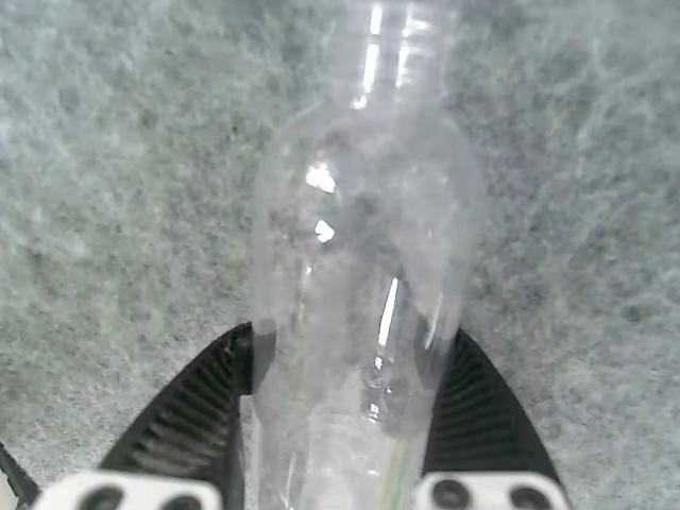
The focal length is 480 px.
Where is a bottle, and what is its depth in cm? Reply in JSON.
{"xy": [369, 196], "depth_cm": 10.0}
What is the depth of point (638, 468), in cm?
13.3
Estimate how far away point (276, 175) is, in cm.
10.7
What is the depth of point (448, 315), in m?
0.11
